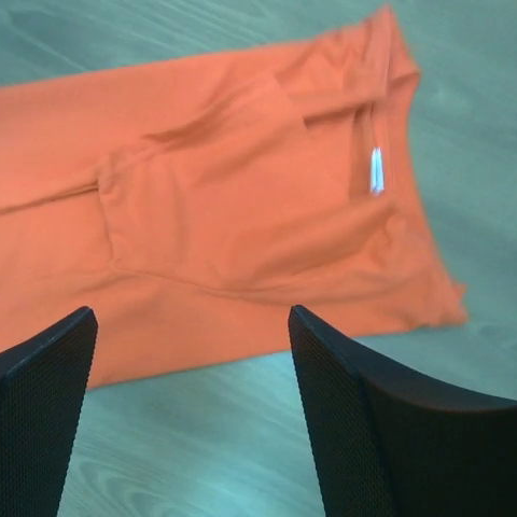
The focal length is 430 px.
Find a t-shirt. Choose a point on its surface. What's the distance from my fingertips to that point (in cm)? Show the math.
Where the fingertips would meet: pixel (190, 316), depth ~ 14.9 cm
T-shirt: pixel (182, 215), depth ~ 31.8 cm
Forward = object depth - fingertip depth = 31.8 - 14.9 = 16.9 cm
Right of the fingertips ~ -1.2 cm
Down from the fingertips ~ -5.3 cm
Distance = sqrt(forward**2 + right**2 + down**2) = sqrt(16.9**2 + (-1.2)**2 + (-5.3)**2) = 17.8 cm
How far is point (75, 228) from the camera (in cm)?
32.5
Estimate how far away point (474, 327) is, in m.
0.309
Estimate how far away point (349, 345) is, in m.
0.106
